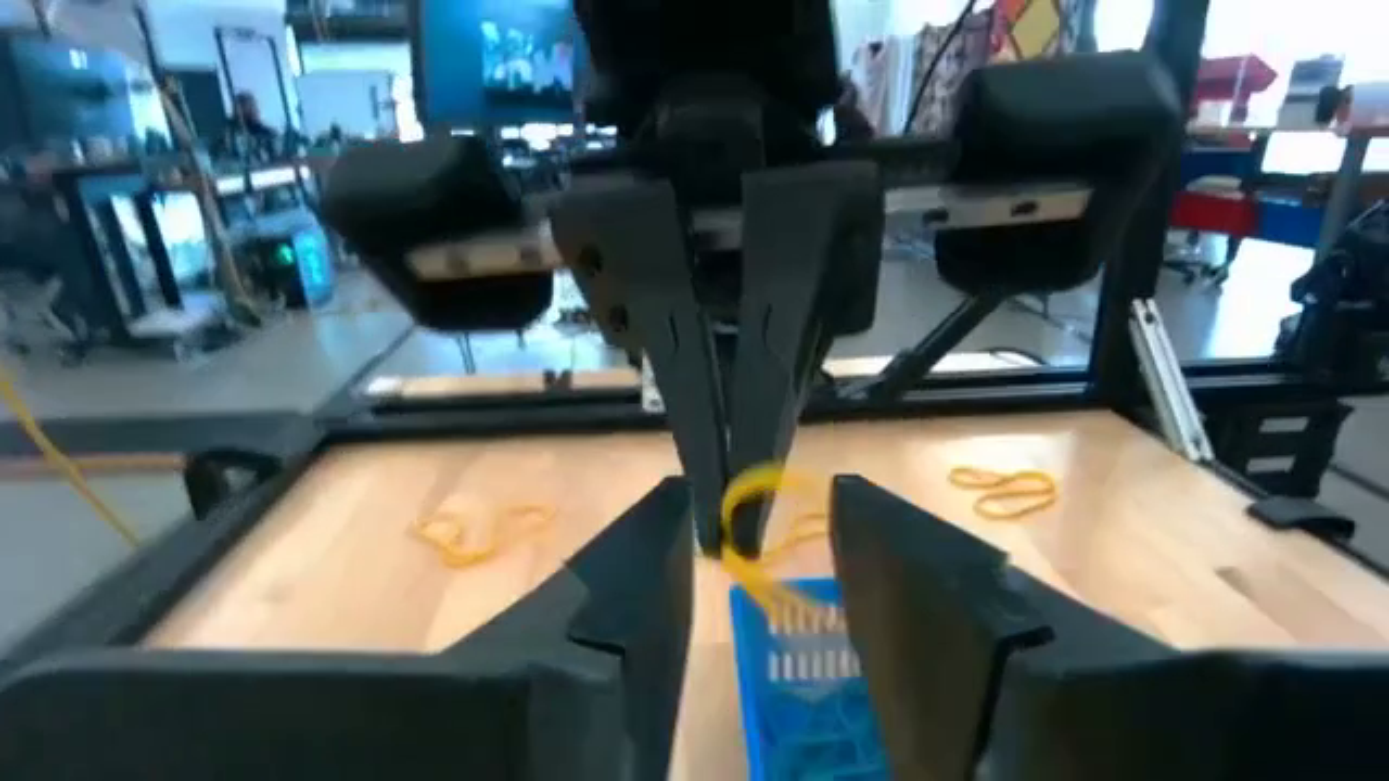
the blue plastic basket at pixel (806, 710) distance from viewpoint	322mm
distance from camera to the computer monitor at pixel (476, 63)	1150mm
